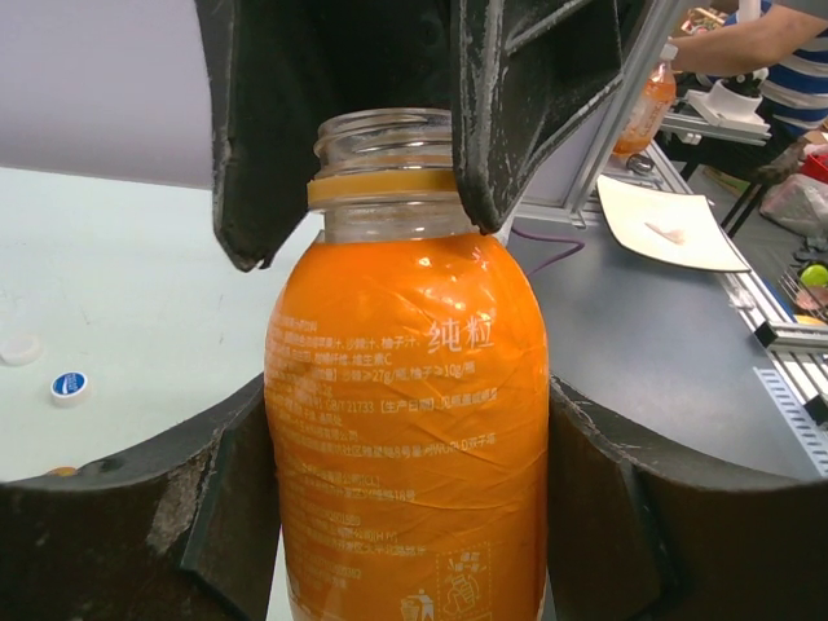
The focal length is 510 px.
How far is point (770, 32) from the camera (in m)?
1.066
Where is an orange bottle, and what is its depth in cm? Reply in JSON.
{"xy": [406, 365], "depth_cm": 9.3}
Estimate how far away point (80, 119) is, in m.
0.693
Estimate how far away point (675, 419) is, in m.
0.577
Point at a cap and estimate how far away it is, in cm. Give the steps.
Pixel: (70, 388)
Opposite edges: (66, 372), (73, 405)
Size in the image = sqrt((73 - 66)**2 + (405 - 372)**2) = 34 px
True size ~ 3.2 cm
Distance = focal length * true size / size in the image = 510 * 3.2 / 34 = 48.0 cm
